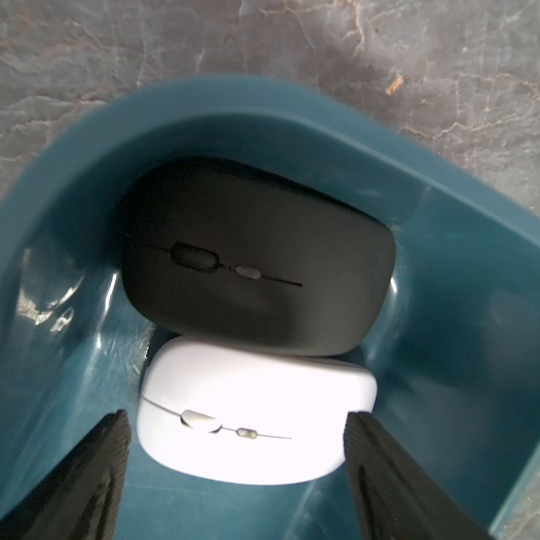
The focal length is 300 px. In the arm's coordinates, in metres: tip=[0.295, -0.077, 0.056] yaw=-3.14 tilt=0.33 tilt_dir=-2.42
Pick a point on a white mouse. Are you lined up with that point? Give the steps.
White mouse: at (254, 396)
Spot straight below the gripper: (217, 388)
Gap right in the picture ≈ 0.014 m
Gap up in the picture ≈ -0.004 m
Picture right, in the arm's axes = (cos(yaw), sin(yaw)) = (cos(-3.14), sin(-3.14)) = (-1.000, -0.002)
Picture up, in the arm's axes = (-sin(yaw), cos(yaw)) = (0.002, -1.000)
Move = gap right * picture right + gap up * picture up = 0.014 * (-1.000, -0.002) + (-0.004) * (0.002, -1.000) = (-0.014, 0.004) m
Target = tip + move = (0.295, -0.077) + (-0.014, 0.004) = (0.281, -0.073) m
Distance to move = sqrt((-0.014)^2 + 0.004^2) = 0.015 m
Lined up (within 0.02 m)? 0.015 < 0.02, so yes
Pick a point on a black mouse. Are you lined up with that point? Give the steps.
Black mouse: at (259, 262)
Spot straight below the gripper: (217, 388)
Gap right in the picture ≈ 0.015 m
Gap up in the picture ≈ 0.047 m
Picture right, in the arm's axes = (cos(yaw), sin(yaw)) = (cos(-3.14), sin(-3.14)) = (-1.000, -0.002)
Picture up, in the arm's axes = (-sin(yaw), cos(yaw)) = (0.002, -1.000)
Move = gap right * picture right + gap up * picture up = 0.015 * (-1.000, -0.002) + 0.047 * (0.002, -1.000) = (-0.015, -0.047) m
Target = tip + move = (0.295, -0.077) + (-0.015, -0.047) = (0.280, -0.124) m
Distance to move = sqrt((-0.015)^2 + (-0.047)^2) = 0.049 m
Lined up (within 0.02 m)? 0.049 >= 0.02, so no
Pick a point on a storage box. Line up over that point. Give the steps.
Storage box: at (473, 262)
Spot straight below the gripper: (217, 388)
Gap right in the picture ≈ 0.085 m
Gap up in the picture ≈ 0.047 m
Picture right, in the arm's axes = (cos(yaw), sin(yaw)) = (cos(-3.14), sin(-3.14)) = (-1.000, -0.002)
Picture up, in the arm's axes = (-sin(yaw), cos(yaw)) = (0.002, -1.000)
Move = gap right * picture right + gap up * picture up = 0.085 * (-1.000, -0.002) + 0.047 * (0.002, -1.000) = (-0.085, -0.047) m
Target = tip + move = (0.295, -0.077) + (-0.085, -0.047) = (0.210, -0.124) m
Distance to move = sqrt((-0.085)^2 + (-0.047)^2) = 0.097 m
Lined up before the move (within 0.02 m)? 0.097 >= 0.02, so no
